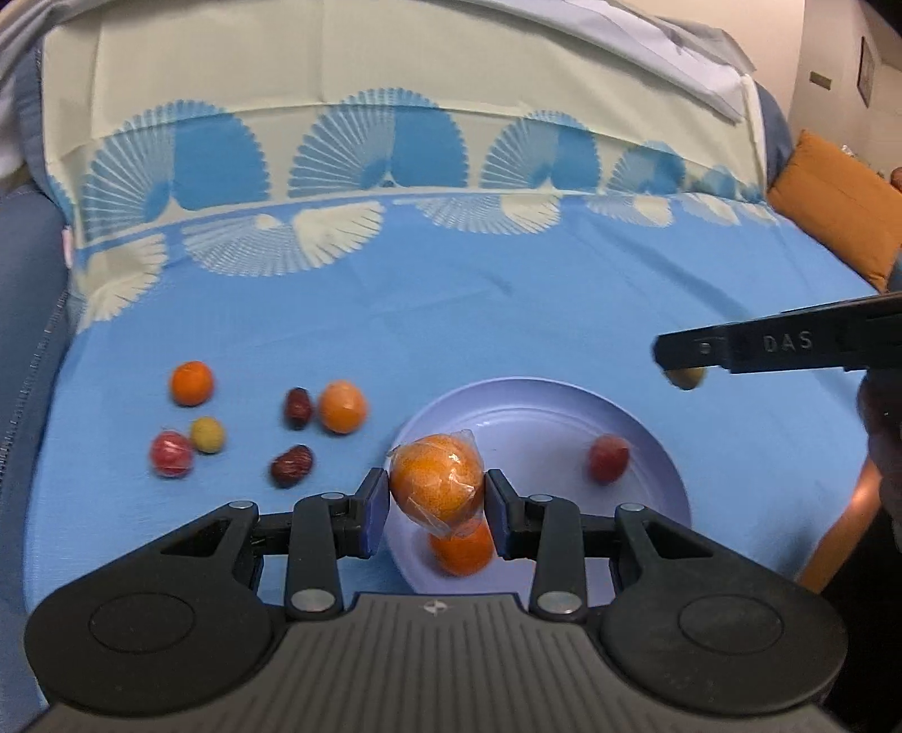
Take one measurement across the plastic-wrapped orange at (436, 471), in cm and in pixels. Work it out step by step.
Real span ~ 3.7 cm
Edge pixels: (436, 435), (436, 535)
Span in the image = 535 - 435 = 100 px
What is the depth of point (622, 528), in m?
0.083
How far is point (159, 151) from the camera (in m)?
0.380
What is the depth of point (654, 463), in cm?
26.4
